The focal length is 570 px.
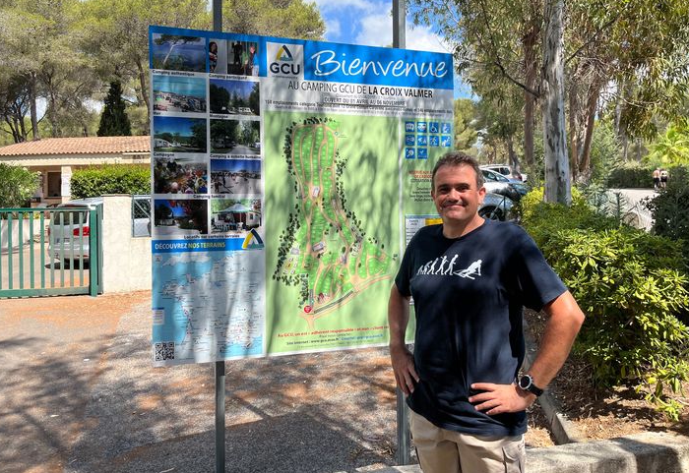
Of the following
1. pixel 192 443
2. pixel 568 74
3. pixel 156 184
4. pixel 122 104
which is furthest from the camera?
pixel 122 104

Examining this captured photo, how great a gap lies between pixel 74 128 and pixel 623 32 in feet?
146

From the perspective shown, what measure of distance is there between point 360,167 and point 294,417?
2079 millimetres

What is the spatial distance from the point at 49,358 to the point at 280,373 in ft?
8.16

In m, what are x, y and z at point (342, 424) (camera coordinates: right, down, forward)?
(-0.02, 1.34, 4.09)

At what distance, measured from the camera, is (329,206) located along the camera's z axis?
310 centimetres

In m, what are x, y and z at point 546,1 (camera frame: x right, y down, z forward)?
(3.34, -3.88, 9.39)

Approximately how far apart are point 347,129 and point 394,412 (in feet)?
7.39

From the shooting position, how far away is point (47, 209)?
8764mm

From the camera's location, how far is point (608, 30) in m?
11.8

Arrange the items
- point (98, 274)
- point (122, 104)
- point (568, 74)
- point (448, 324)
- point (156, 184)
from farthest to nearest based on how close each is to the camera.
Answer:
1. point (122, 104)
2. point (568, 74)
3. point (98, 274)
4. point (156, 184)
5. point (448, 324)

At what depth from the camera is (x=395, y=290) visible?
2.45m

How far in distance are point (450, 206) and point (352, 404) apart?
9.18ft

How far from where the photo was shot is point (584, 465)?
2852 millimetres

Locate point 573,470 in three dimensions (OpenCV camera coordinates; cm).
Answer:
(114, 116, 284)

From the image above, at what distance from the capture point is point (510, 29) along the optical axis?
505 inches

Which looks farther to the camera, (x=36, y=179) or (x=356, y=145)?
(x=36, y=179)

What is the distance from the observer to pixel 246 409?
14.5 feet

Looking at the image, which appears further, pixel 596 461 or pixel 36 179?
pixel 36 179

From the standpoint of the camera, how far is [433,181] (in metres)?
2.21

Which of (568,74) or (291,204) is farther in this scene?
(568,74)

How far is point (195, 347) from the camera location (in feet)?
9.44

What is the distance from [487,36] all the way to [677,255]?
30.8ft
